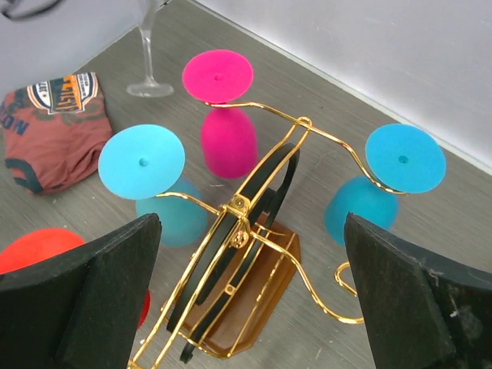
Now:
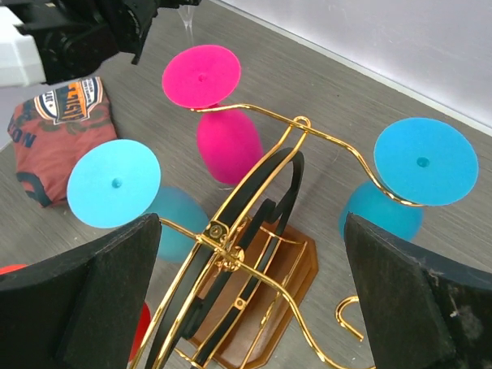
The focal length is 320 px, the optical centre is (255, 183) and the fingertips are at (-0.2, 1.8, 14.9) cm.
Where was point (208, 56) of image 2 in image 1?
[223, 59]
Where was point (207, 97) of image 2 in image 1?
[222, 94]
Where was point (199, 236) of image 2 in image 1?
[225, 206]
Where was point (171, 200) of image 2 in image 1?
[181, 187]
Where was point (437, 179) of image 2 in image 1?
[415, 173]
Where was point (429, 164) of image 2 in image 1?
[408, 161]
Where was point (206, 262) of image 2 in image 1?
[230, 228]
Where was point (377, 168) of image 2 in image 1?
[368, 162]
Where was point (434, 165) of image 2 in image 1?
[412, 162]
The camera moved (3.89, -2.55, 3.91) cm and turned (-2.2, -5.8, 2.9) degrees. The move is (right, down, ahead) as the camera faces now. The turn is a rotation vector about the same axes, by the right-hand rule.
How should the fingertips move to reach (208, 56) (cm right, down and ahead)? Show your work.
Match in image 1: (223, 59)
Lens distortion: small
With the camera's turn undone = (223, 59) rotated by (2.2, 5.8, -2.9) degrees = (249, 46)
Shift in x = 249 - 208 = 41 px
Pixels from centre = 249 - 255 = -6 px
Depth = (focal length × move right - pixels from centre × move ahead) / shift = (320 × 3.89 - (-6) × 3.91) / 41 = (1244.8 - (-23.46)) / 41 = 1268.26 / 41 = 30.9 cm
Right of the camera = (x - centre x) × depth / focal length = (208 - 255) × 30.9 / 320 = -4.5 cm
Down from the camera = (y - centre y) × depth / focal length = (56 - 183) × 30.9 / 320 = -12.3 cm
Offset = (right, down, depth) - fingertips = (-4.5, -12.3, 30.9) - (-0.2, 1.8, 14.9) = (-4.3, -14.1, 16.0) cm
Would closing now pinch that exact spot? no
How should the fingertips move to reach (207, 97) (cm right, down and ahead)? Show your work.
Match in image 1: (222, 94)
Lens distortion: small
With the camera's turn undone = (222, 94) rotated by (2.2, 5.8, -2.9) degrees = (250, 82)
Shift in x = 250 - 207 = 43 px
Pixels from centre = 250 - 255 = -5 px
Depth = (focal length × move right - pixels from centre × move ahead) / shift = (320 × 3.89 - (-5) × 3.91) / 43 = (1244.8 - (-19.55)) / 43 = 1264.35 / 43 = 29.4 cm
Right of the camera = (x - centre x) × depth / focal length = (207 - 255) × 29.4 / 320 = -4.4 cm
Down from the camera = (y - centre y) × depth / focal length = (97 - 183) × 29.4 / 320 = -7.9 cm
Offset = (right, down, depth) - fingertips = (-4.4, -7.9, 29.4) - (-0.2, 1.8, 14.9) = (-4.2, -9.7, 14.5) cm
Would closing now pinch that exact spot? no
